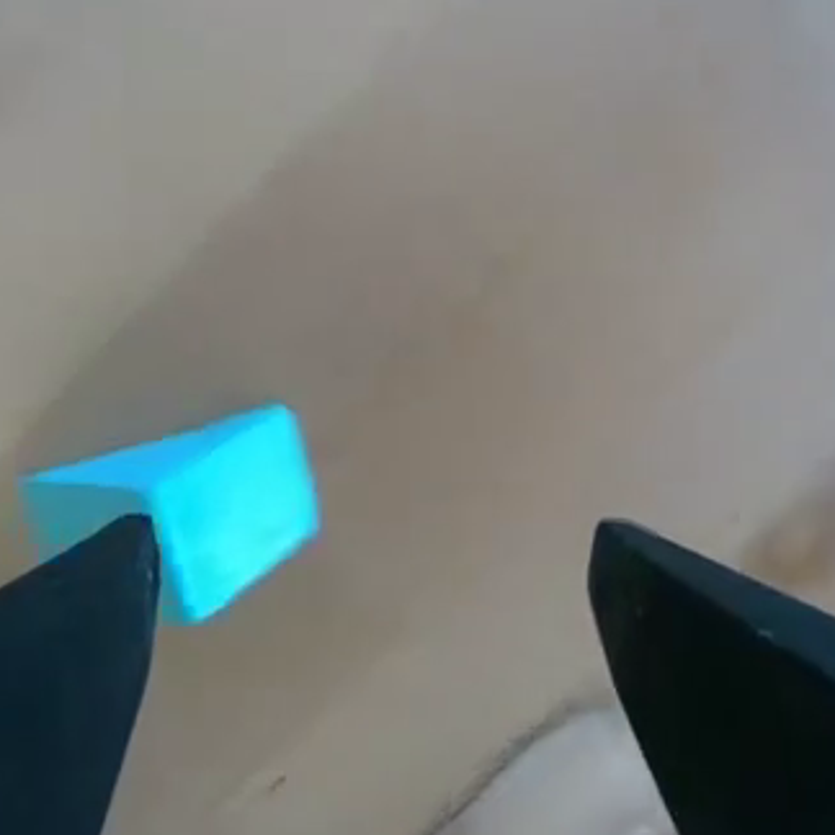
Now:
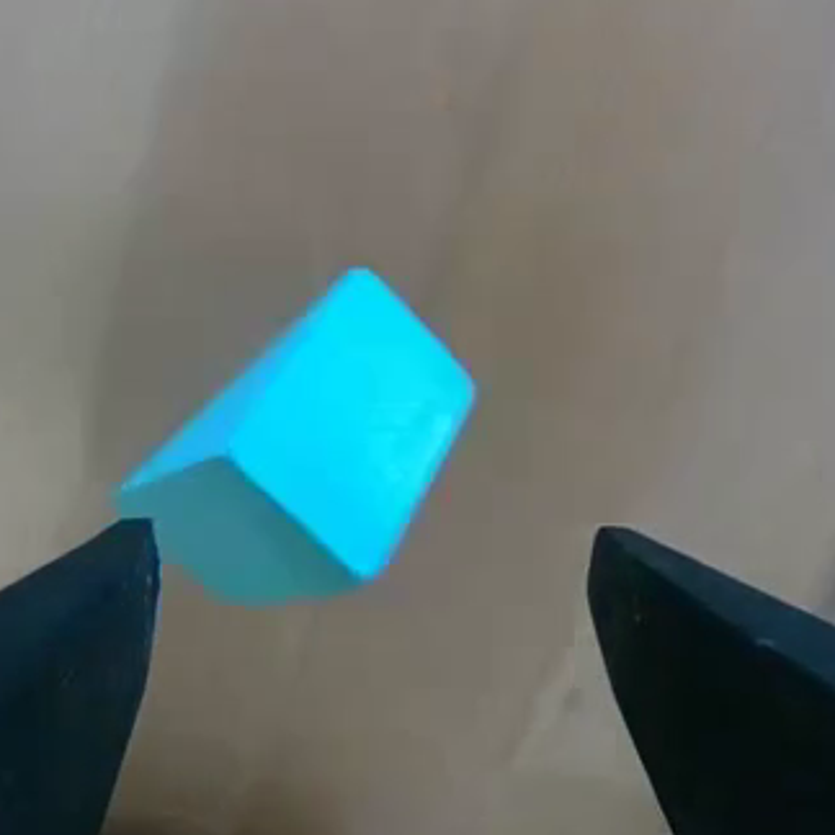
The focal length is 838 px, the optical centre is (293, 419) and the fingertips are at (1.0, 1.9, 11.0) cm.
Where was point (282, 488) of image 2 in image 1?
[164, 538]
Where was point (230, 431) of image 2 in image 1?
[148, 482]
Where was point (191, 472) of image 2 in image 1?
[111, 492]
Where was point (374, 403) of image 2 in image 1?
[247, 508]
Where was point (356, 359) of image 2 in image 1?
[250, 470]
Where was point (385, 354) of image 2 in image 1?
[269, 475]
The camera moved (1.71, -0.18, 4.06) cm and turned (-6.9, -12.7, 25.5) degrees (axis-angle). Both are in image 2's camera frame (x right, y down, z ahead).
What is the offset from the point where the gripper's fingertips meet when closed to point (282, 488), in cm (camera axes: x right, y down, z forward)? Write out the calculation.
Match in image 1: (164, 538)
Lens distortion: small
With the camera's turn undone = (164, 538) rotated by (6.9, 12.7, -25.5) degrees = (386, 442)
Parallax in x = 386 - 282 = 104 px
Pixels from centre = 386 - 293 = 93 px
Depth = (focal length * move right - pixels from centre * move ahead) / parallax = (838 * 1.71 - 93 * 4.06) / 104 = (1432.98 - 377.58) / 104 = 1055.4 / 104 = 10.1 cm
Right of the camera = (x - centre x) * depth / focal length = (282 - 293) * 10.1 / 838 = -0.1 cm
Down from the camera = (y - centre y) * depth / focal length = (488 - 419) * 10.1 / 838 = 0.8 cm
From the fingertips = (right, down, depth) - fingertips = (-0.1, 0.8, 10.1) - (1.0, 1.9, 11.0) = (-1.1, -1.1, -0.9) cm
Between the fingers? maybe
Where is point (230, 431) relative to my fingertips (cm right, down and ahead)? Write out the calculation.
Match in image 1: (148, 482)
Lens distortion: small
With the camera's turn undone = (148, 482) rotated by (6.9, 12.7, -25.5) degrees = (348, 399)
Parallax in x = 348 - 230 = 118 px
Pixels from centre = 348 - 293 = 55 px
Depth = (focal length * move right - pixels from centre * move ahead) / parallax = (838 * 1.71 - 55 * 4.06) / 118 = (1432.98 - 223.3) / 118 = 1209.68 / 118 = 10.3 cm
Right of the camera = (x - centre x) * depth / focal length = (230 - 293) * 10.3 / 838 = -0.8 cm
Down from the camera = (y - centre y) * depth / focal length = (431 - 419) * 10.3 / 838 = 0.1 cm
From the fingertips = (right, down, depth) - fingertips = (-0.8, 0.1, 10.3) - (1.0, 1.9, 11.0) = (-1.8, -1.8, -0.7) cm
Between the fingers? no
